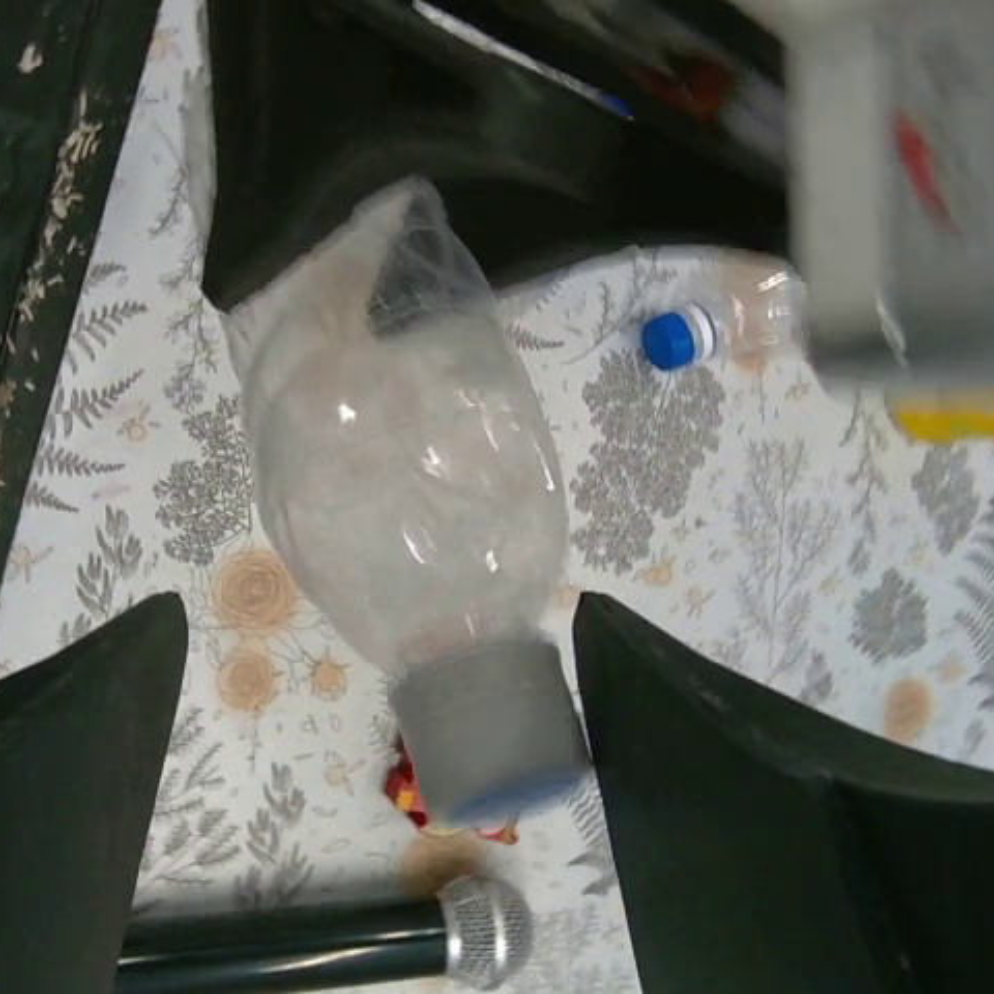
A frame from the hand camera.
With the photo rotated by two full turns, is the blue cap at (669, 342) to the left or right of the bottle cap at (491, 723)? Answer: right
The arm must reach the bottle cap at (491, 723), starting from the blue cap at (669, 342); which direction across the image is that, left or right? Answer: left
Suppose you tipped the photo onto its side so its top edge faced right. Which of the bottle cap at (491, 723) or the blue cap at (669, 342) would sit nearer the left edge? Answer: the bottle cap
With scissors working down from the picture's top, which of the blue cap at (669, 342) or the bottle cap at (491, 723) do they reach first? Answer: the blue cap
